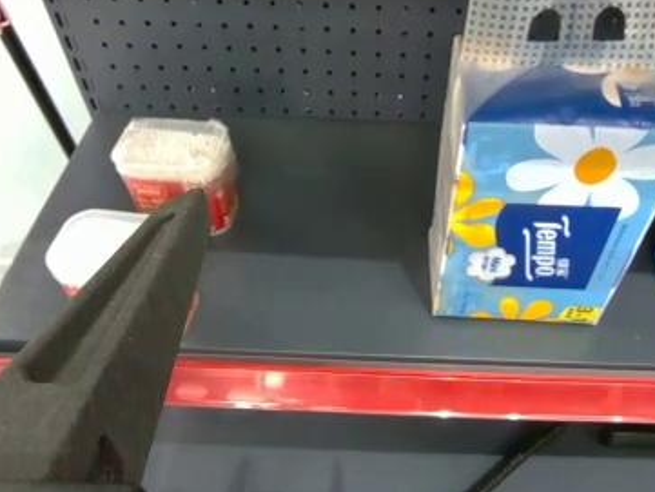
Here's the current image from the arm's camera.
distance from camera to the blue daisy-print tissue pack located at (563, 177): 13 in
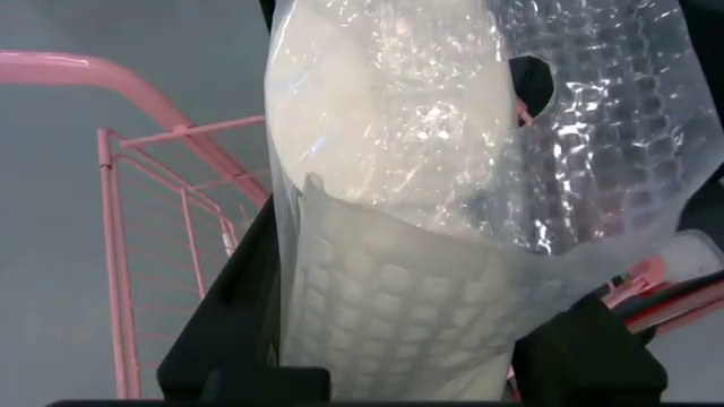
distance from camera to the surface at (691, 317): 21 in
